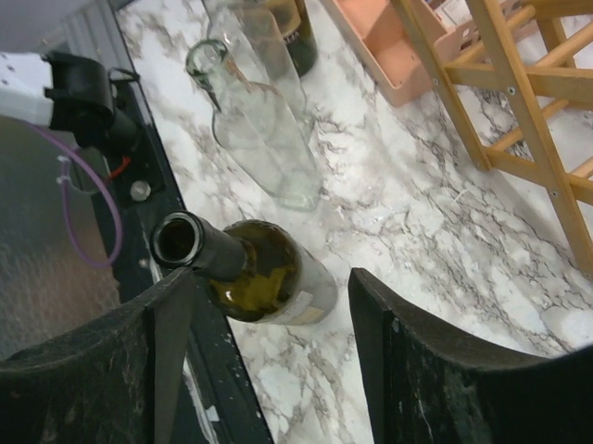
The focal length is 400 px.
> How far off is the bottle at pixel 272,284 from the hand's fingertips?
approx. 0.119 m
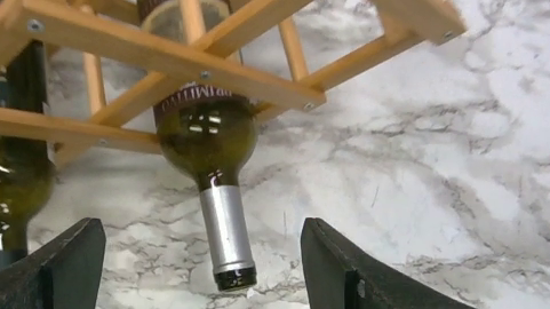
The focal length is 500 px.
> How far off is the bottle at pixel 204,116 from the hand's fingertips?
approx. 0.198 m
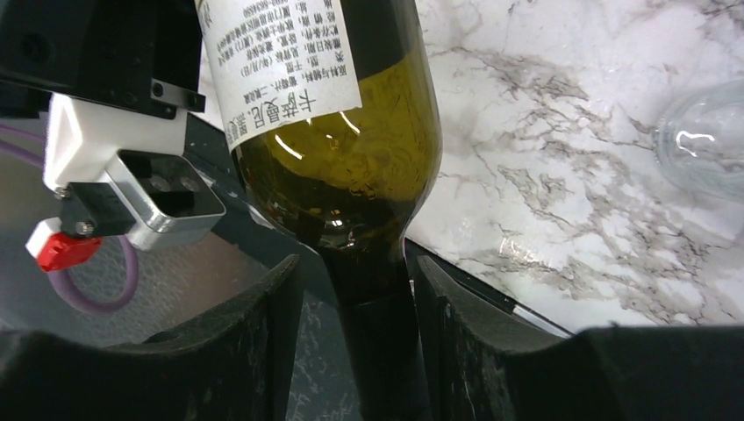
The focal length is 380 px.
> How far off is the wine bottle at pixel 326,100 from the hand's fingertips?
approx. 0.067 m
